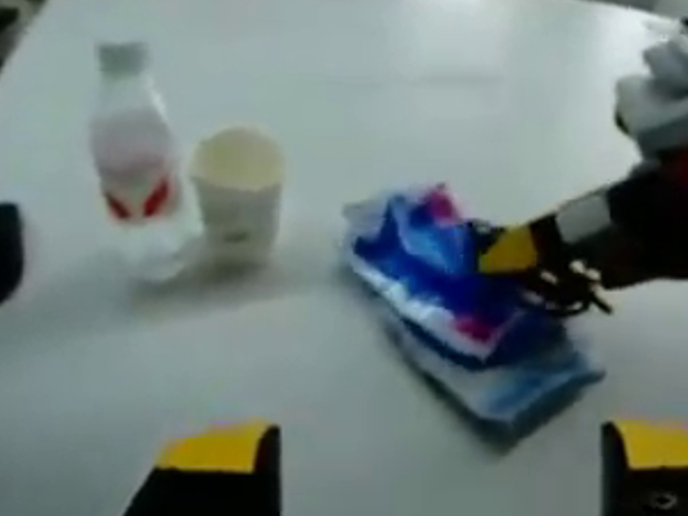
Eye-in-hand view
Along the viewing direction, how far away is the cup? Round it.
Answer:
12 inches.
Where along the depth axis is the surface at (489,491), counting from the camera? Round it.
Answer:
10 inches.
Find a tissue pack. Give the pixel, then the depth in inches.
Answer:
(439,278), 13 inches
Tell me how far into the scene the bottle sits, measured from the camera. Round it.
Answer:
11 inches.
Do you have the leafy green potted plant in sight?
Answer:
No.
